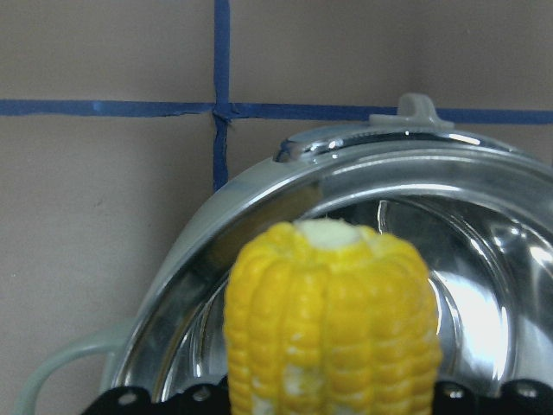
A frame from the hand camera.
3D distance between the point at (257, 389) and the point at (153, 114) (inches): 7.6
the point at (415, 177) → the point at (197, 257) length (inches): 3.4
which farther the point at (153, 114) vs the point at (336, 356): point at (153, 114)
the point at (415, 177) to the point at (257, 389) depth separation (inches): 1.8
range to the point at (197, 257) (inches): 5.6
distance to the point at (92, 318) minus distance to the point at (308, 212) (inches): 4.3
